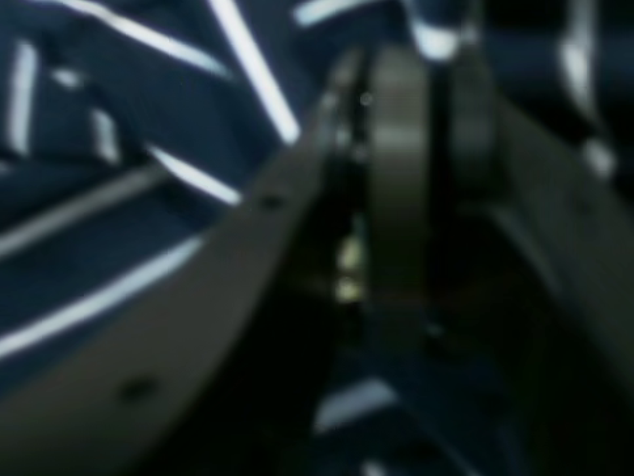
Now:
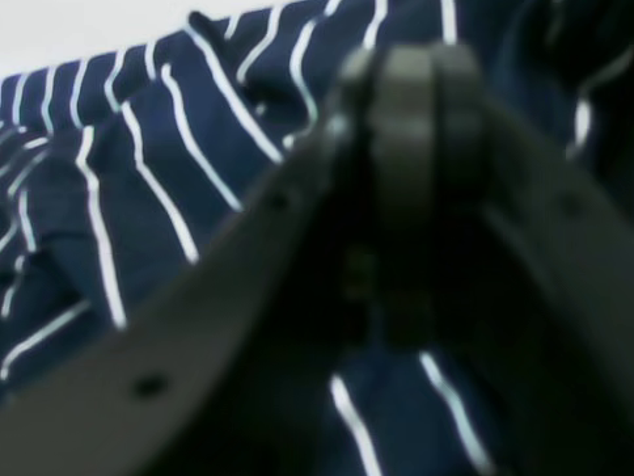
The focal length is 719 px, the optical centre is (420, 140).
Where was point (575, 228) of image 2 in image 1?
on the gripper
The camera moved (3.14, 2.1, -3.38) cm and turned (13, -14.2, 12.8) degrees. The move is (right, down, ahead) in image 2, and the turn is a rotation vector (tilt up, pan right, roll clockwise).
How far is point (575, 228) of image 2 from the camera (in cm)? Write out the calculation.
Match in image 1: it moves with the camera, so can't triangulate
Estimated depth ≈ 8.0 cm
